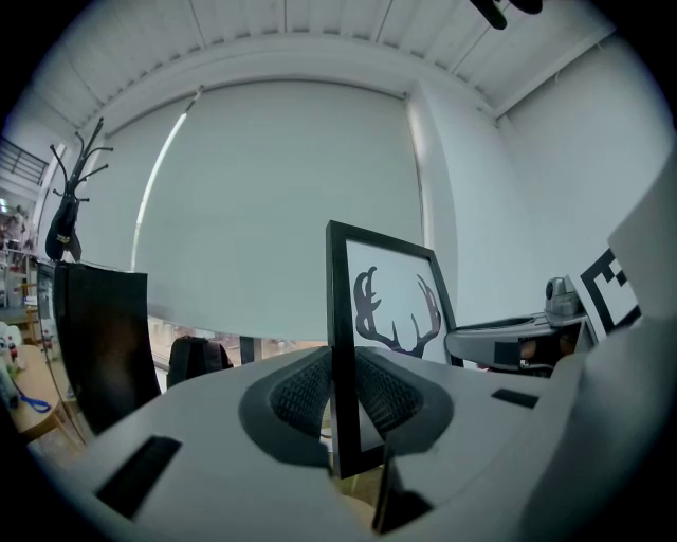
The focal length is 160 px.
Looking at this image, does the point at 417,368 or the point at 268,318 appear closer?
the point at 417,368

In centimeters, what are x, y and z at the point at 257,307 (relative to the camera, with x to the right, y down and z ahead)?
(-36.3, 17.1, 65.3)

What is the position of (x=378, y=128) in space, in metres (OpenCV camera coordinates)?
(0.254, -0.925, 0.836)

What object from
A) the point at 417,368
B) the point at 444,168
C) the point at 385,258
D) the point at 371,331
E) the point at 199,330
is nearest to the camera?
the point at 417,368

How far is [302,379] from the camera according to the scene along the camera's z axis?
72 millimetres

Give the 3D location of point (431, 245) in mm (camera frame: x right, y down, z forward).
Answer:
(496, -130, 792)

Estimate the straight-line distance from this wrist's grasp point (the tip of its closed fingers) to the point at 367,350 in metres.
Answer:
0.01

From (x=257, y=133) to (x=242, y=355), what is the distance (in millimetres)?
1211

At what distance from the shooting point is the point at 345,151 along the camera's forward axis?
78.0 centimetres

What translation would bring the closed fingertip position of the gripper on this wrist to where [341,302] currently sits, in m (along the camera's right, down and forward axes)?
(-0.007, -0.028, 0.012)

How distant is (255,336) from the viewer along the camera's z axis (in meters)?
0.64

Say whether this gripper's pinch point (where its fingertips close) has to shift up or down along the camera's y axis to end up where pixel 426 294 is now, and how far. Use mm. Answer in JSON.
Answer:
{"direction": "up", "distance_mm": 26}

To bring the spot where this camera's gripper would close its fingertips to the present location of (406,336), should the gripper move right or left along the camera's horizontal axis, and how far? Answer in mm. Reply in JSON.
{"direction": "right", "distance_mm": 53}

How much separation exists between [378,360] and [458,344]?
0.11 metres

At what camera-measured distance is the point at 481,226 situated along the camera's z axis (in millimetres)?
533

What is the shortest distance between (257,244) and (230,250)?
0.14m

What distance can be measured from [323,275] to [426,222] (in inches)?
25.38

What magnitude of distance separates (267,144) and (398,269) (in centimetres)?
99.7

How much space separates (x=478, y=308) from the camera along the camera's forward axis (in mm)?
523

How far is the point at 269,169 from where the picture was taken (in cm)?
70.2

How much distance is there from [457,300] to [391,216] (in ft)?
1.71

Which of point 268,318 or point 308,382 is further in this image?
point 268,318

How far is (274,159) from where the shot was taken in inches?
27.93

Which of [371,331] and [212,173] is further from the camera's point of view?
[212,173]

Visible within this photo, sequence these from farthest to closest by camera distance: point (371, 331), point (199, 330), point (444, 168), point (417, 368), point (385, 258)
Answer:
1. point (444, 168)
2. point (199, 330)
3. point (385, 258)
4. point (371, 331)
5. point (417, 368)

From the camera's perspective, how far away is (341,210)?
750mm

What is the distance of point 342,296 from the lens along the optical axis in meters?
0.12
